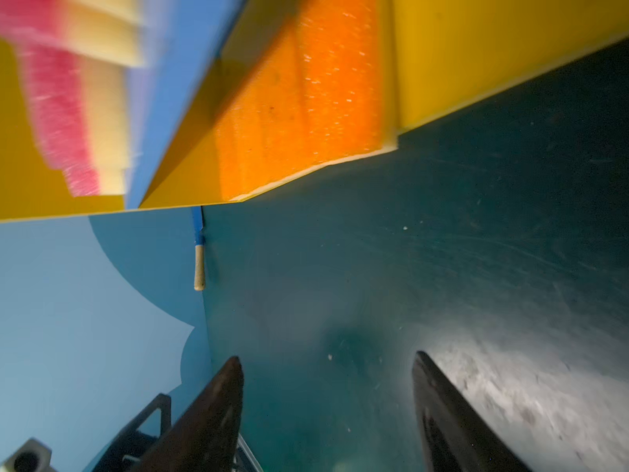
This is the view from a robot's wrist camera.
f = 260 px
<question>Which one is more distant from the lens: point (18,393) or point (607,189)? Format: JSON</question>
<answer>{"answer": "point (18,393)"}</answer>
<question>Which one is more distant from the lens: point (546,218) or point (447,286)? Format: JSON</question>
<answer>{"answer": "point (447,286)"}</answer>
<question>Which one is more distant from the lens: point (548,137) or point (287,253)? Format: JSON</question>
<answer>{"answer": "point (287,253)"}</answer>
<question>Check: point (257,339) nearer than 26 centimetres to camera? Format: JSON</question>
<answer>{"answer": false}</answer>
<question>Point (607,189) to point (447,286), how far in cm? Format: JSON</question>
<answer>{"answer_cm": 8.6}</answer>
